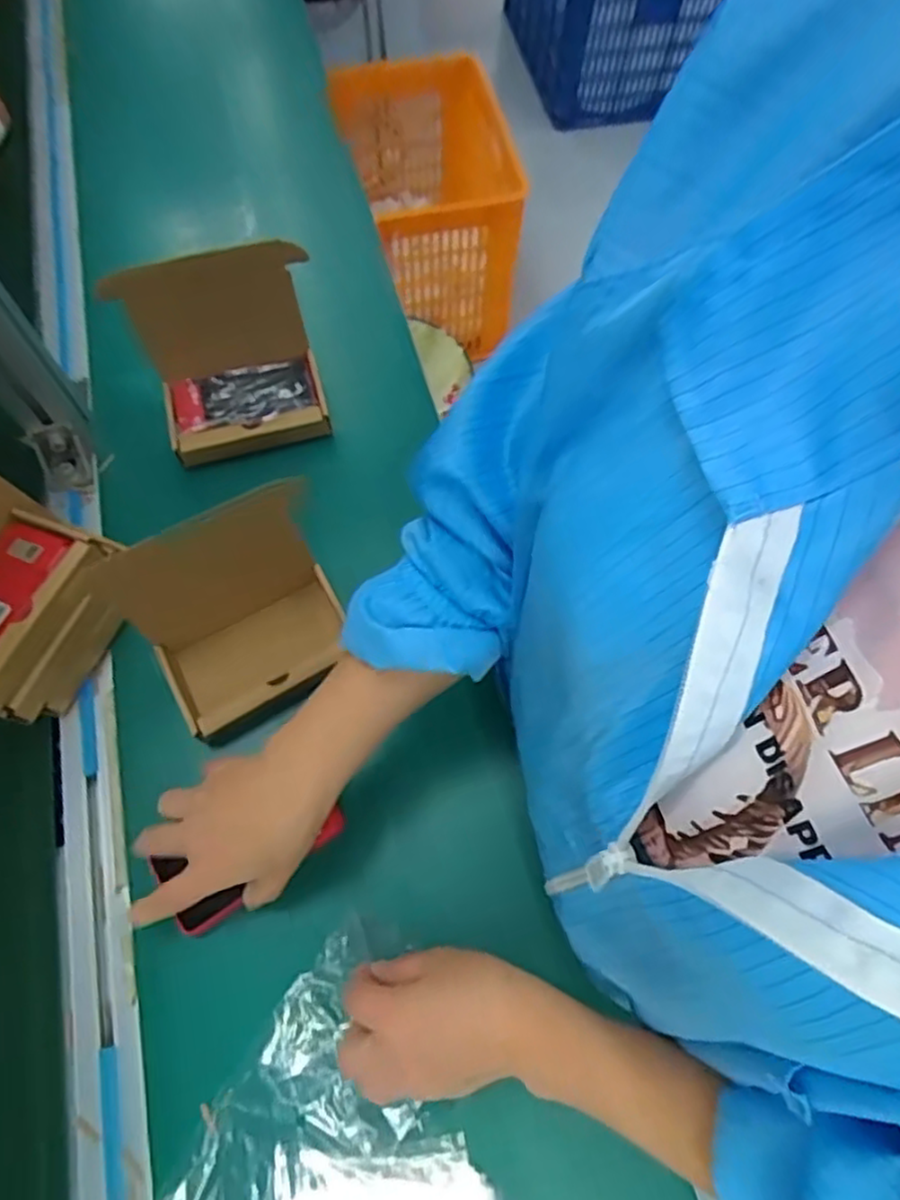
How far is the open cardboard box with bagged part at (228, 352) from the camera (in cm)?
55.8
